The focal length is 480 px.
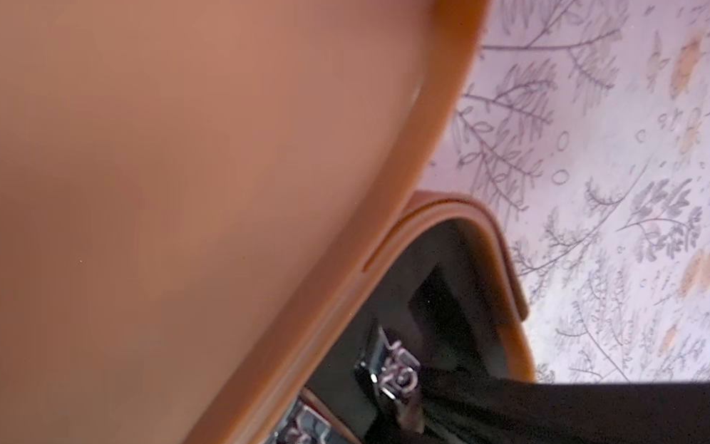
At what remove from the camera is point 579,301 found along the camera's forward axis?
0.21 meters

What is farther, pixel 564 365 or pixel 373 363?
pixel 564 365

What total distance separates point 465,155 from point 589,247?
9.5cm

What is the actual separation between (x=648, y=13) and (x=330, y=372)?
150 mm

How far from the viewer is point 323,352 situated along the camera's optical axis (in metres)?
0.10

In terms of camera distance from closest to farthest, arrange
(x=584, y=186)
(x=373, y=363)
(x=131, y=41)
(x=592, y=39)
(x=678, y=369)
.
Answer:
(x=131, y=41)
(x=373, y=363)
(x=592, y=39)
(x=584, y=186)
(x=678, y=369)

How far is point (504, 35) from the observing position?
0.13 metres

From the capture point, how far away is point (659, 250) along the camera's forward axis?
262 millimetres

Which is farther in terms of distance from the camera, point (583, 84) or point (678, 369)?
point (678, 369)

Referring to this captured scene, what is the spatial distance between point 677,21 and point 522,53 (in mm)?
91

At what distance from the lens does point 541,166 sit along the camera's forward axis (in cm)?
16.3

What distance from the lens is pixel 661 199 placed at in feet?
0.80

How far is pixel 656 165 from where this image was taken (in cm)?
22.7

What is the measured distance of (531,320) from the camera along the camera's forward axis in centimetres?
18.7

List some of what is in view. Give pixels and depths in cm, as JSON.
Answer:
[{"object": "small nail clipper", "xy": [390, 371], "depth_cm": 12.3}]

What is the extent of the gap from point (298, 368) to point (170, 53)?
0.06m

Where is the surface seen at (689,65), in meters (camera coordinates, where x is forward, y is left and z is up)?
(0.222, -0.117, 0.050)

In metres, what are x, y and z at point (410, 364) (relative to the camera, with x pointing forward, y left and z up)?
(0.129, -0.014, -0.036)
